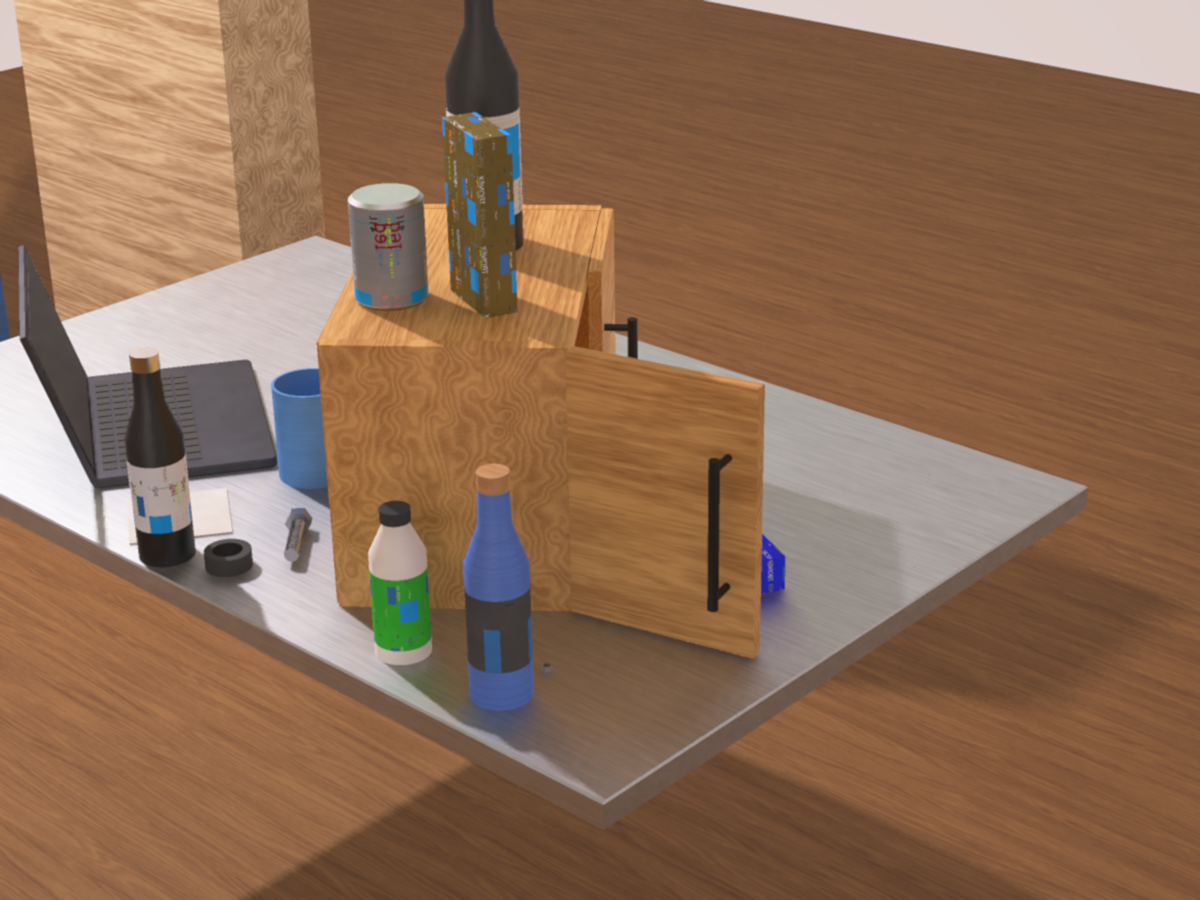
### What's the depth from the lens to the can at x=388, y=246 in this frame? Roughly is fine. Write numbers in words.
Two hundred three centimetres

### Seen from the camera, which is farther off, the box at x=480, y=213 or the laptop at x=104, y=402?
The laptop

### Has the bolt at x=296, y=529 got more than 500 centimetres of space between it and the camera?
No

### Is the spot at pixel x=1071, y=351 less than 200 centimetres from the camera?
No

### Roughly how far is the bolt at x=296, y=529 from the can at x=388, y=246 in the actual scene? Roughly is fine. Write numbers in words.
Thirty-six centimetres

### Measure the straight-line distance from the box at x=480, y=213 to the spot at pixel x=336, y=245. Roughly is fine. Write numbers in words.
One hundred thirteen centimetres

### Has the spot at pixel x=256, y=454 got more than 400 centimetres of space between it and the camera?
No

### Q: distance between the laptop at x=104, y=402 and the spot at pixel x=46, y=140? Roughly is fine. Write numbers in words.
One hundred thirteen centimetres

